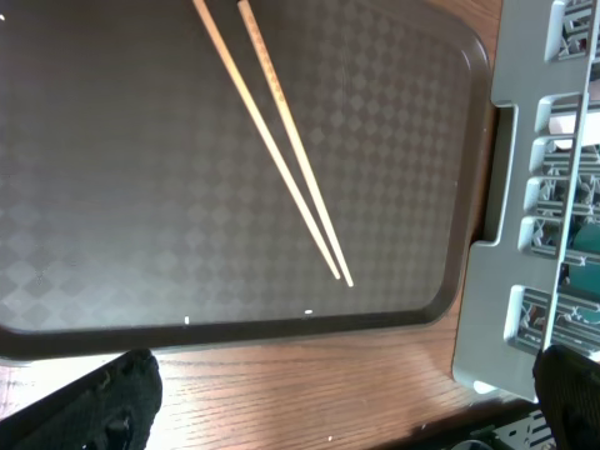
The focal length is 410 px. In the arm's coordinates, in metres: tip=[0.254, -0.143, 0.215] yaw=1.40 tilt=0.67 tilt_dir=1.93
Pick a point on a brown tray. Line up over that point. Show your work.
Brown tray: at (123, 226)
Spot straight below the gripper: (159, 236)
Error right in the picture: about -0.022 m
Error up in the picture: about 0.008 m
Picture right, in the arm's axes = (cos(yaw), sin(yaw)) = (cos(1.40), sin(1.40)) = (0.170, 0.985)
Picture up, in the arm's axes = (-sin(yaw), cos(yaw)) = (-0.985, 0.170)
Move = error right * picture right + error up * picture up = -0.022 * (0.170, 0.985) + 0.008 * (-0.985, 0.170) = (-0.012, -0.020) m
Target = tip + move = (0.254, -0.143) + (-0.012, -0.020) = (0.242, -0.163) m
Distance to move = sqrt((-0.012)^2 + (-0.020)^2) = 0.023 m
Lined up before moving (within 0.02 m)? 0.023 >= 0.02, so no
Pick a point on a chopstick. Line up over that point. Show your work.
Chopstick: at (250, 25)
Spot straight below the gripper: (159, 236)
Error right in the picture: about 0.067 m
Error up in the picture: about 0.149 m
Picture right, in the arm's axes = (cos(yaw), sin(yaw)) = (cos(1.40), sin(1.40)) = (0.170, 0.985)
Picture up, in the arm's axes = (-sin(yaw), cos(yaw)) = (-0.985, 0.170)
Move = error right * picture right + error up * picture up = 0.067 * (0.170, 0.985) + 0.149 * (-0.985, 0.170) = (-0.135, 0.091) m
Target = tip + move = (0.254, -0.143) + (-0.135, 0.091) = (0.119, -0.052) m
Distance to move = sqrt((-0.135)^2 + 0.091^2) = 0.163 m
Lined up before moving (within 0.02 m)? 0.163 >= 0.02, so no
